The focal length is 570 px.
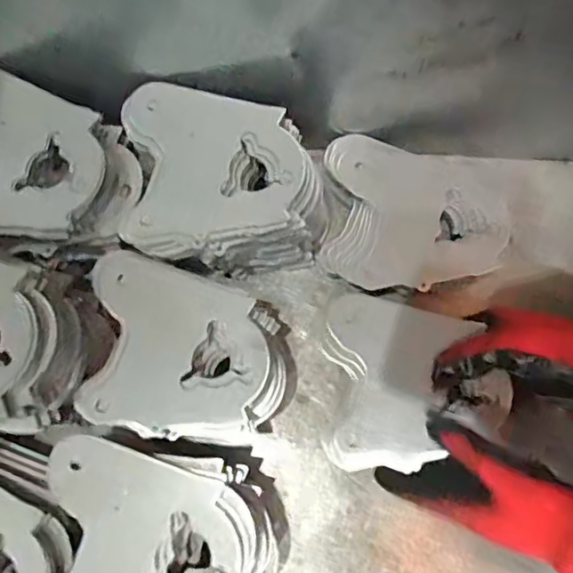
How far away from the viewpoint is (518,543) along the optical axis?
14.32 inches

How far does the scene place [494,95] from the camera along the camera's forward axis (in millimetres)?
471

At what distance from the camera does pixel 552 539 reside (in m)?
0.348

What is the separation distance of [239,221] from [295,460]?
0.704ft

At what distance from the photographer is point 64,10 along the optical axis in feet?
1.369

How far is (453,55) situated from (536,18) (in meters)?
0.062

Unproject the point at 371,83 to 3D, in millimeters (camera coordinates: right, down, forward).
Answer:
(68, -162, 459)

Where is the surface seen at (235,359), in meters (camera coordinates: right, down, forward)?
(-0.041, 0.058, 0.455)

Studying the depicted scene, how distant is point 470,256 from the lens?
49.1 centimetres

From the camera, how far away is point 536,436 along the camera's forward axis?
1.678ft

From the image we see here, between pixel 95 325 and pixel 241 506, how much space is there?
19.5cm

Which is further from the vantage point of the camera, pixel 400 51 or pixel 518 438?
pixel 518 438

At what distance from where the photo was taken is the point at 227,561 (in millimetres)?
398

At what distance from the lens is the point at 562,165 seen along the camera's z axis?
56.1cm

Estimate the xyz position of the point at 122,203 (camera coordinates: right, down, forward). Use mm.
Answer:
(-136, -69, 476)

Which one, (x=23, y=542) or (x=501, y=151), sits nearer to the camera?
(x=23, y=542)

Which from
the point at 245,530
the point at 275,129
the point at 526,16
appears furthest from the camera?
the point at 275,129

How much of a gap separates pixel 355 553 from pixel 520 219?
33.5cm

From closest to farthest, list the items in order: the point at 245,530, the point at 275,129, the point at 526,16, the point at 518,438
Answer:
1. the point at 526,16
2. the point at 245,530
3. the point at 275,129
4. the point at 518,438

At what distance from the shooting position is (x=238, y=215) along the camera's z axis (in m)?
0.439

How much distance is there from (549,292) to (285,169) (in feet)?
0.896

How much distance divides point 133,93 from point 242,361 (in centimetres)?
23.7
